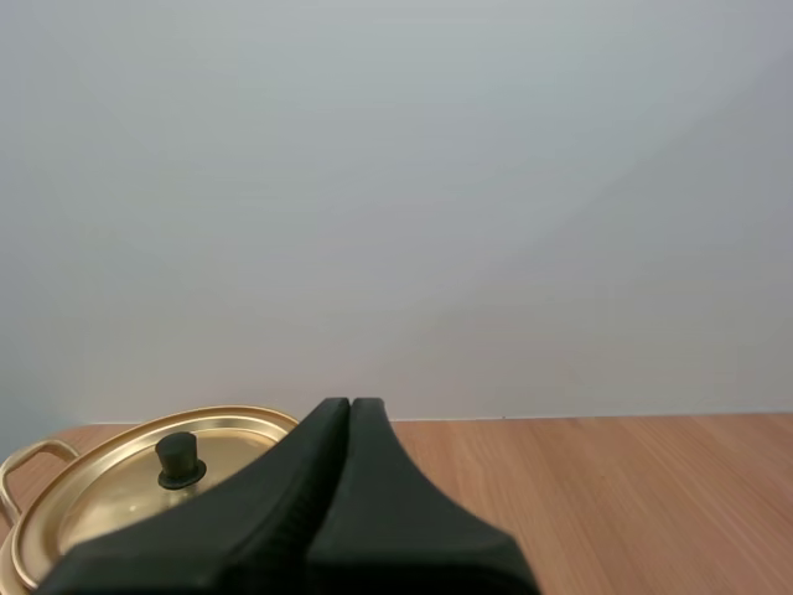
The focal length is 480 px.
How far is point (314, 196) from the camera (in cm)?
44.3
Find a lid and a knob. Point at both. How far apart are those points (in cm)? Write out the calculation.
Lid: pixel (112, 496), depth ~ 28.7 cm
Knob: pixel (180, 461), depth ~ 28.5 cm
Offset in the image plane ~ 4.8 cm
Depth offset = 28.7 - 28.5 = 0.2 cm
Total distance = sqrt(offset in the image plane**2 + depth offset**2) = sqrt(4.8**2 + 0.2**2) = 4.8 cm
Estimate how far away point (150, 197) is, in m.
0.436
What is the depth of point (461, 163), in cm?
44.0
